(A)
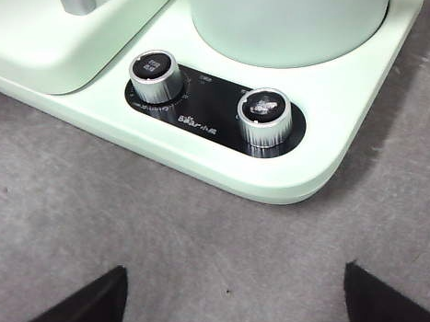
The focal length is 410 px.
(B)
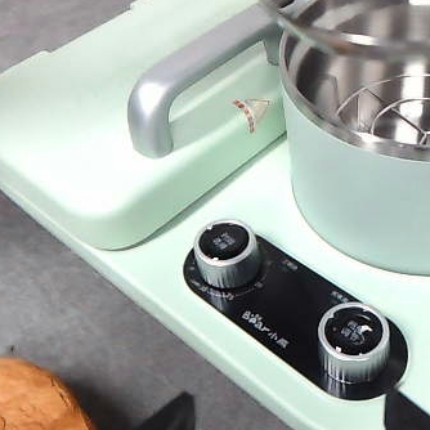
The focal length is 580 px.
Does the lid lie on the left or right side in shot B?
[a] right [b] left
[a]
